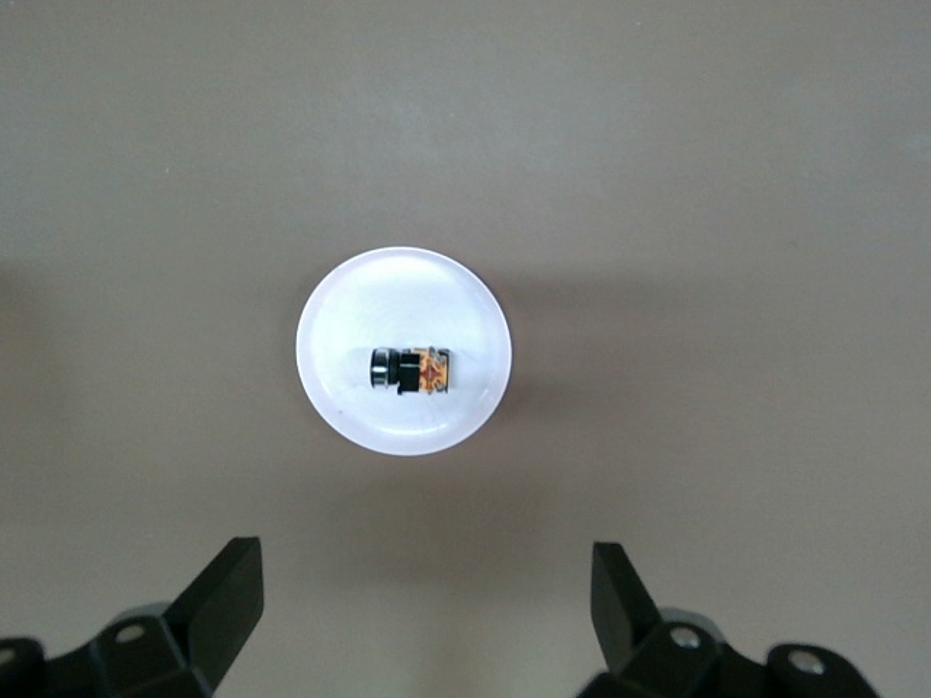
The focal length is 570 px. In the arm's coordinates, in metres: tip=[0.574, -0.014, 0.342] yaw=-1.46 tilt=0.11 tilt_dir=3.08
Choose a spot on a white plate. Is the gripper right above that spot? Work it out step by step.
White plate: pixel (393, 297)
Spot straight below the gripper: (460, 332)
Gap right in the picture ~ -0.057 m
Gap up in the picture ~ 0.031 m
Picture right, in the arm's axes = (cos(yaw), sin(yaw)) = (cos(-1.46), sin(-1.46)) = (0.111, -0.994)
Picture up, in the arm's axes = (-sin(yaw), cos(yaw)) = (0.994, 0.111)
Move = gap right * picture right + gap up * picture up = -0.057 * (0.111, -0.994) + 0.031 * (0.994, 0.111) = (0.024, 0.060) m
Goal = tip + move = (0.574, -0.014) + (0.024, 0.060) = (0.598, 0.046) m
Length of the move = sqrt(0.024**2 + 0.060**2) = 0.065 m
Lined up (within 0.02 m)? 0.065 >= 0.02, so no
